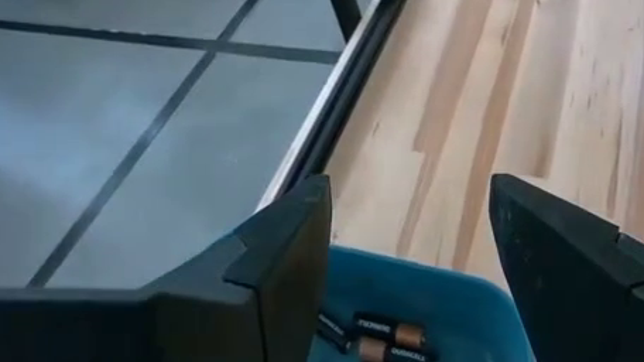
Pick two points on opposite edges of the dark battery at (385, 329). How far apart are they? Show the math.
Real size ≈ 4.6 cm
Endpoints: (354, 321), (424, 339)
Size in the image = √((424 − 354)² + (339 − 321)²) = 72 px
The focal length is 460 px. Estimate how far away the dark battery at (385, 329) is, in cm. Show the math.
Depth = focal length × real size ÷ size in the image = 460 × 4.6 ÷ 72 = 29.4 cm
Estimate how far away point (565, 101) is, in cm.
38.9
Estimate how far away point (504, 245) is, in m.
0.10
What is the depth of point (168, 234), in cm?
148.0
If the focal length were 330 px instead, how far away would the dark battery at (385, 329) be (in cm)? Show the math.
Depth = focal length × real size ÷ size in the image = 330 × 4.6 ÷ 72 = 21.1 cm
